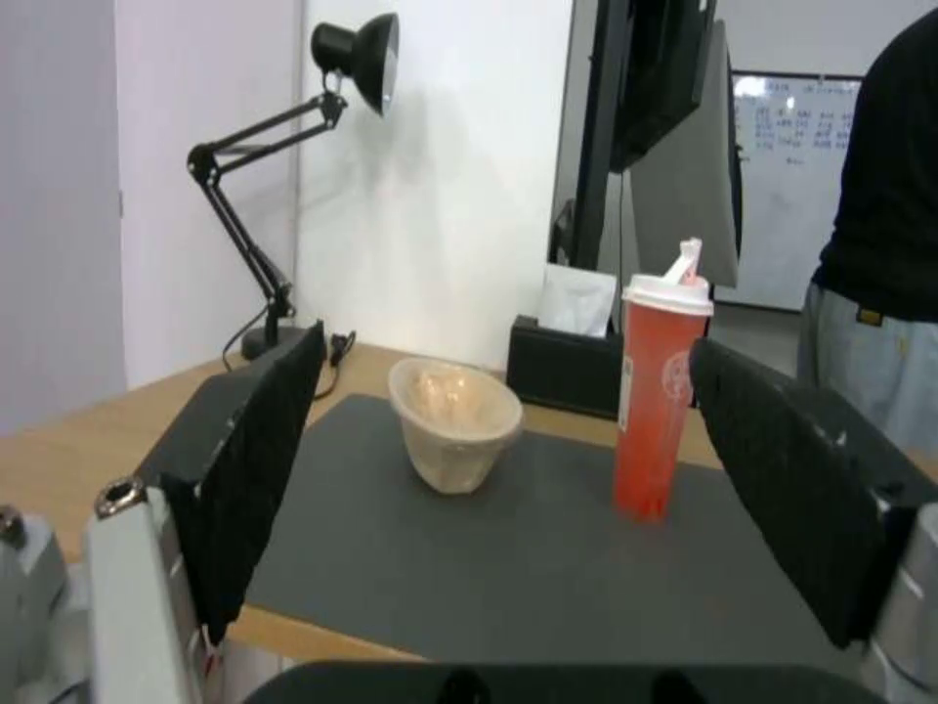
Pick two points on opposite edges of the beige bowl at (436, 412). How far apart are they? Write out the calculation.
True span ~ 14.4 cm
Edges: (389, 377), (496, 457)
Span in the image = sqrt((496 - 389)**2 + (457 - 377)**2) = 134 px
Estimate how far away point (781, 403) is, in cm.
9.3
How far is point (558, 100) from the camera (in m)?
0.88
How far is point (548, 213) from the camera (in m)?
0.91
